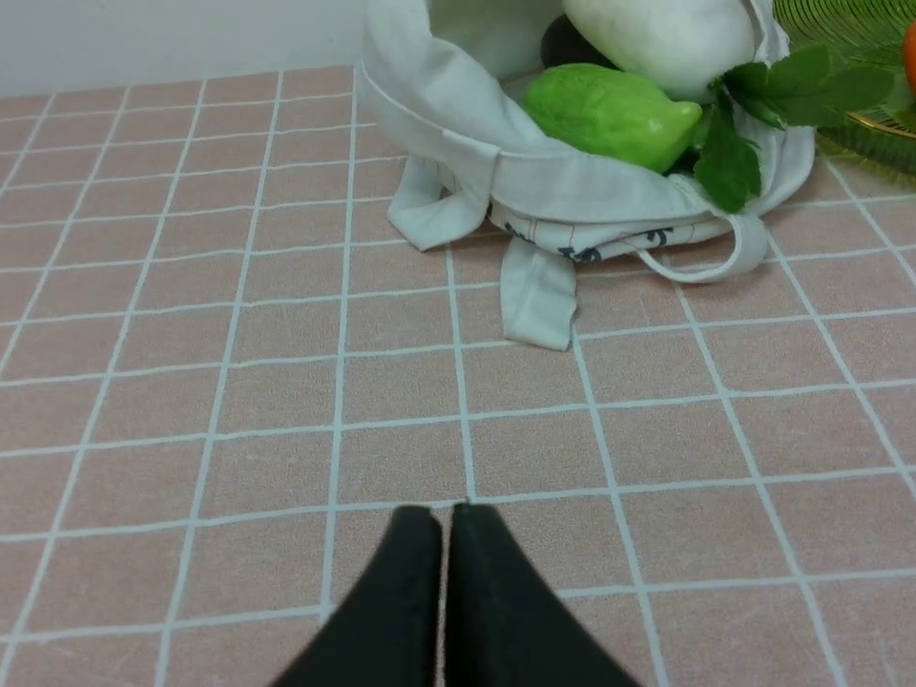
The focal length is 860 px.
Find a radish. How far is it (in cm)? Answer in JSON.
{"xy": [675, 41], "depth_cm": 35.4}
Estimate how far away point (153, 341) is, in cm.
35.4
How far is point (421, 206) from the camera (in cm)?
38.9
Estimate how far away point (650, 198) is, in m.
0.33
